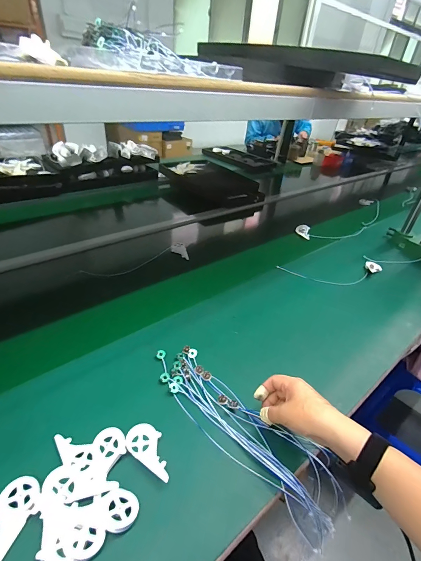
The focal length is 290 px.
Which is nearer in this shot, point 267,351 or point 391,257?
point 267,351

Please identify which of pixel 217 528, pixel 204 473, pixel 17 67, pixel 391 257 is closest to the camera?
pixel 17 67

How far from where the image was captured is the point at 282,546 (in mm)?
901

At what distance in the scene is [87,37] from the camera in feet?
1.69

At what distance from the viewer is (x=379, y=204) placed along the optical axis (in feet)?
4.56

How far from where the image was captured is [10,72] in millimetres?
317

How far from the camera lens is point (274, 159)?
198.4cm

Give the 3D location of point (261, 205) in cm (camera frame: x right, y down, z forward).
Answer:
(22.4, -33.0, 130.7)

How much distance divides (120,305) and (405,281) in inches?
31.78

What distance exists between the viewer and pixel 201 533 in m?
0.36

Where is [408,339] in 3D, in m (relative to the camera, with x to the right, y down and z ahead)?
(0.456, 0.137, 0.669)

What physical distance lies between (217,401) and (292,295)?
0.41 metres

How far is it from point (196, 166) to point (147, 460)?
1.34m

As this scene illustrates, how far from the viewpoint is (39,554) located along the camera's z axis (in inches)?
12.55

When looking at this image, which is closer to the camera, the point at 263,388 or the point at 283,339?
the point at 263,388

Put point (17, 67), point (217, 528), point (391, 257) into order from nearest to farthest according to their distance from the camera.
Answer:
point (17, 67) < point (217, 528) < point (391, 257)

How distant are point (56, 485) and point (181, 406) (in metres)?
0.20

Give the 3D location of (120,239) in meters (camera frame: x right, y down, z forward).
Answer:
(-0.305, -0.138, 1.006)

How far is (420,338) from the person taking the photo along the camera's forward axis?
2.201ft

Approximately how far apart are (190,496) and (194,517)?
0.02 m

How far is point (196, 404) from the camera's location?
19.48 inches

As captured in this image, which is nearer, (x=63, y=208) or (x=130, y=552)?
(x=130, y=552)

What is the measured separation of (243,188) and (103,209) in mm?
679
